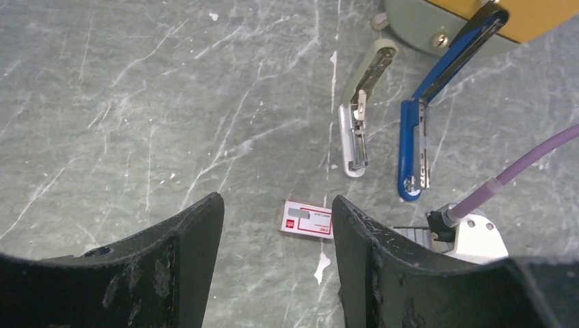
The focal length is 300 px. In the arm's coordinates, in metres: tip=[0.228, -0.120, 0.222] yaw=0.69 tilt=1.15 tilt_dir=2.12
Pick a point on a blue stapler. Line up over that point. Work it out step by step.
Blue stapler: at (483, 25)
Where the gripper would land: (228, 221)
Offset right in the image ≈ 0.260 m
Offset up in the image ≈ 0.220 m
Image right, in the arm's axes = (cos(yaw), sin(yaw)) = (cos(0.69), sin(0.69)) = (0.771, 0.637)
Image up, in the arm's axes = (-sin(yaw), cos(yaw)) = (-0.637, 0.771)
Move = offset right × image right + offset up × image up = 0.260 × (0.771, 0.637) + 0.220 × (-0.637, 0.771) = (0.060, 0.335) m
Target = tip + move = (0.228, -0.120) + (0.060, 0.335) = (0.288, 0.215) m
Length of the move = √(0.060² + 0.335²) = 0.340 m
Already lined up (within 0.02 m)? 0.340 ≥ 0.02, so no
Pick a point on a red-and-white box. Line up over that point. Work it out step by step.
Red-and-white box: at (306, 220)
Where the gripper would land: (228, 221)
Offset right in the image ≈ 0.092 m
Offset up in the image ≈ 0.003 m
Image right, in the arm's axes = (cos(yaw), sin(yaw)) = (cos(0.69), sin(0.69)) = (0.771, 0.637)
Image up, in the arm's axes = (-sin(yaw), cos(yaw)) = (-0.637, 0.771)
Move = offset right × image right + offset up × image up = 0.092 × (0.771, 0.637) + 0.003 × (-0.637, 0.771) = (0.069, 0.061) m
Target = tip + move = (0.228, -0.120) + (0.069, 0.061) = (0.297, -0.059) m
Length of the move = √(0.069² + 0.061²) = 0.092 m
Already lined up (within 0.02 m)? 0.092 ≥ 0.02, so no
